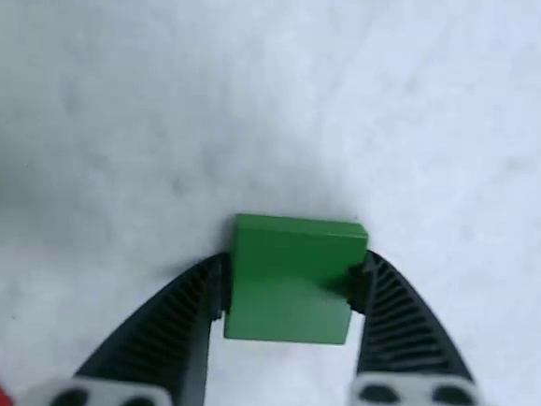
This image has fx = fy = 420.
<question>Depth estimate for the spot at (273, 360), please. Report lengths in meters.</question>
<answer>About 0.135 m</answer>
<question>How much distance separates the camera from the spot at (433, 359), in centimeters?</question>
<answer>About 8.5 cm</answer>
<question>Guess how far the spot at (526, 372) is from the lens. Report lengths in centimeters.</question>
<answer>About 14.3 cm</answer>
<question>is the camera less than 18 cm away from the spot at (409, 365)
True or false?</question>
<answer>True</answer>
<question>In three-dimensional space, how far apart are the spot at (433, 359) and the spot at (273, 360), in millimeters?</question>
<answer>About 62 mm</answer>
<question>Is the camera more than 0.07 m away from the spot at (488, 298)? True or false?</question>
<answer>True</answer>
